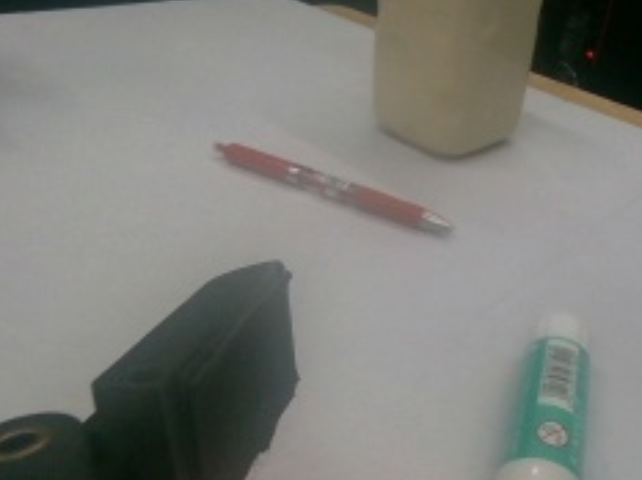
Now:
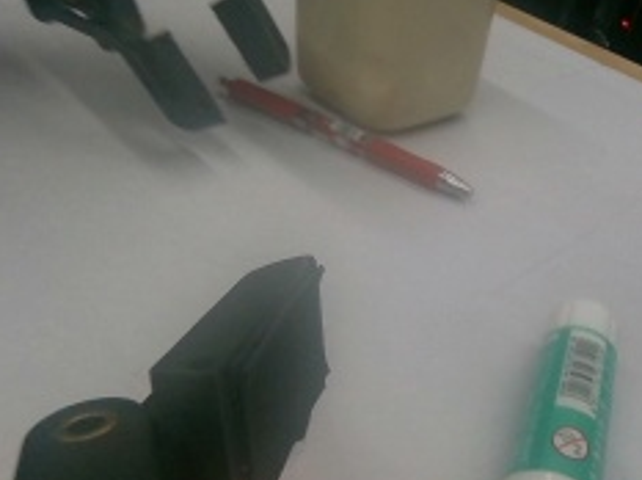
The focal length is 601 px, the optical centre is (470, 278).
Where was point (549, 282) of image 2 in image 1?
[528, 302]
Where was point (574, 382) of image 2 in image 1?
[553, 383]
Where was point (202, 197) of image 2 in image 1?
[209, 251]
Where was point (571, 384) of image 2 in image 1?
[550, 385]
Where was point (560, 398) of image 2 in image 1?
[541, 398]
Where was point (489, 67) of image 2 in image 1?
hidden
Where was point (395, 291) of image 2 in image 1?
[390, 320]
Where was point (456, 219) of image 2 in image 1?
[440, 252]
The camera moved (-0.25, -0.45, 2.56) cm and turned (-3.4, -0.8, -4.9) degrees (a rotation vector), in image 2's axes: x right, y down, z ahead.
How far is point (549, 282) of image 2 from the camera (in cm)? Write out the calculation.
In image 1: (528, 302)
Lens distortion: small
Without the rotation = (528, 302) rotated by (3.4, 0.8, 4.9) degrees = (536, 272)
Shift in x = 536 − 549 = -13 px
Pixels from centre = 536 − 470 = 66 px
Depth = (focal length × move right − pixels from centre × move ahead) ÷ shift = (601 × (-0.25) − 66 × 2.56) ÷ (-13) = (-150.25 − 168.96) ÷ (-13) = -319.21 ÷ (-13) = 24.6 cm
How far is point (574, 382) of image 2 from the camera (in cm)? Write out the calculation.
In image 1: (553, 383)
Lens distortion: small
Without the rotation = (553, 383) rotated by (3.4, 0.8, 4.9) degrees = (553, 354)
Shift in y = 354 − 382 = -28 px
Pixels from centre = 354 − 278 = 76 px
Depth = (focal length × move down − pixels from centre × move ahead) ÷ shift = (601 × (-0.45) − 76 × 2.56) ÷ (-28) = (-270.45 − 194.56) ÷ (-28) = -465.01 ÷ (-28) = 16.6 cm
